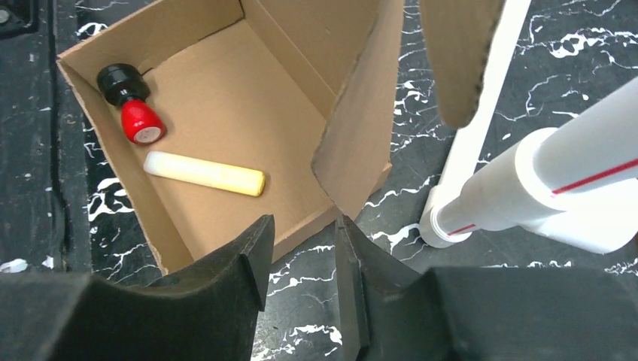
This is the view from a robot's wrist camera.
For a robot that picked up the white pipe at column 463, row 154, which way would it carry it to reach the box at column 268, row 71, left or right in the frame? left
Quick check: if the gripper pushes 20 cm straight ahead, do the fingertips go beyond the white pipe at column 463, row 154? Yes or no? Yes.
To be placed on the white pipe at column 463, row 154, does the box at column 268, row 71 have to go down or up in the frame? down
